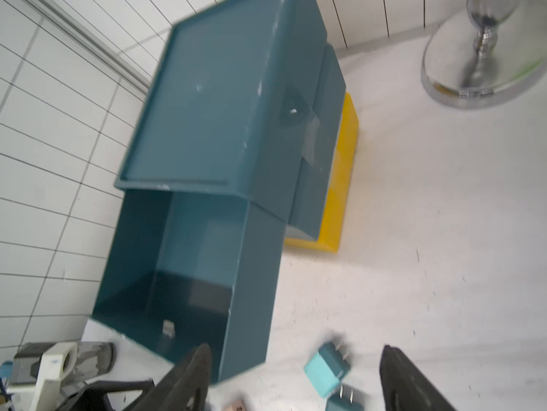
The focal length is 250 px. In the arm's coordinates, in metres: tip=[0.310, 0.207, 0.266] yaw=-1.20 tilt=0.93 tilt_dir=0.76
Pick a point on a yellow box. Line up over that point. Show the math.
Yellow box: at (342, 166)
Spot straight below the gripper: (388, 336)
Error right in the image ≈ -0.029 m
Error up in the image ≈ 0.203 m
Image right, in the arm's axes = (cos(yaw), sin(yaw)) = (cos(-1.20), sin(-1.20)) = (0.362, -0.932)
Image up, in the arm's axes = (-sin(yaw), cos(yaw)) = (0.932, 0.362)
Move = error right × image right + error up × image up = -0.029 × (0.362, -0.932) + 0.203 × (0.932, 0.362) = (0.179, 0.101) m
New position = tip + move = (0.310, 0.207) + (0.179, 0.101) = (0.489, 0.308) m
Length of the move = √(0.179² + 0.101²) = 0.206 m
Lined up already (within 0.02 m)? 0.206 ≥ 0.02, so no
